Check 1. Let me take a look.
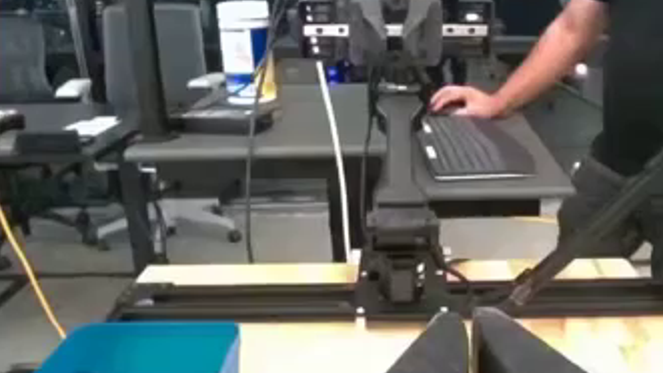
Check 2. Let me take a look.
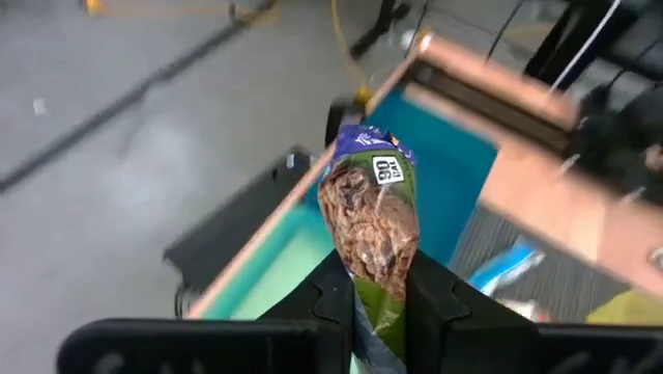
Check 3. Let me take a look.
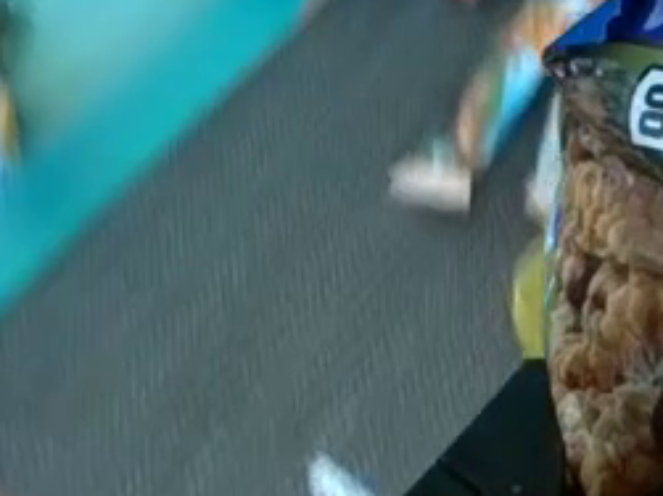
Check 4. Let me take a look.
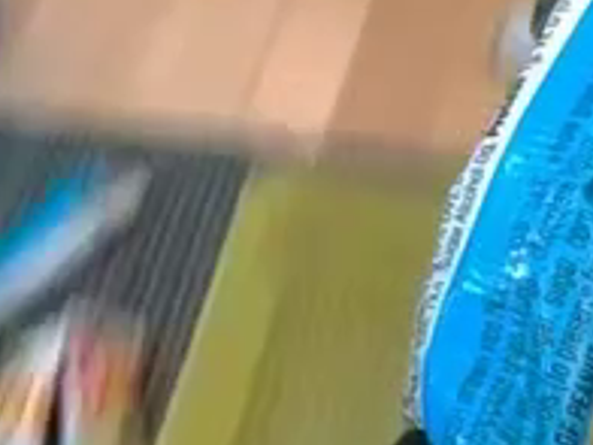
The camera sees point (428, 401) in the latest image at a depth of 0.3 ft.
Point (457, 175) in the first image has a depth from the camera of 3.8 ft.
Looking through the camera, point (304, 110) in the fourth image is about 1.7 ft away.
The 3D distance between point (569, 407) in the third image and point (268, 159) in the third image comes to 1.2 ft.
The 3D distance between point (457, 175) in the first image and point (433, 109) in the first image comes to 1.4 ft.
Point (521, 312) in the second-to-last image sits 1.2 ft from the camera.
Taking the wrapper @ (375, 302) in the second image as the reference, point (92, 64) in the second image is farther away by 5.5 ft.
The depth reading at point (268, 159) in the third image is 1.4 ft.
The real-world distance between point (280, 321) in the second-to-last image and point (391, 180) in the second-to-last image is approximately 0.3 ft.
